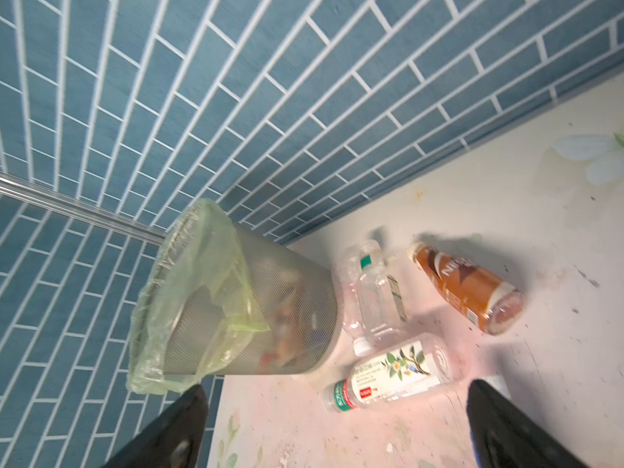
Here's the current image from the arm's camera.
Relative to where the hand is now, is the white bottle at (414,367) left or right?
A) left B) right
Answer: B
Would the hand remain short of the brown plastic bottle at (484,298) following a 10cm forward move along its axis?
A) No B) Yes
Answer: B
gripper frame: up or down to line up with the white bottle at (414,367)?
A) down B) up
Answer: A
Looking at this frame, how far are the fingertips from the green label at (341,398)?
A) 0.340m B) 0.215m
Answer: A
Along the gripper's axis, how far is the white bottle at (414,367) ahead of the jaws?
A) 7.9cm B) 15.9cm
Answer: B
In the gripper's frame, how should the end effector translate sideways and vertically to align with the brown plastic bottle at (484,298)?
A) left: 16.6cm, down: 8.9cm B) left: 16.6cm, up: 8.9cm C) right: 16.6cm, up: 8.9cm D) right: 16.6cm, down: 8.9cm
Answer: D
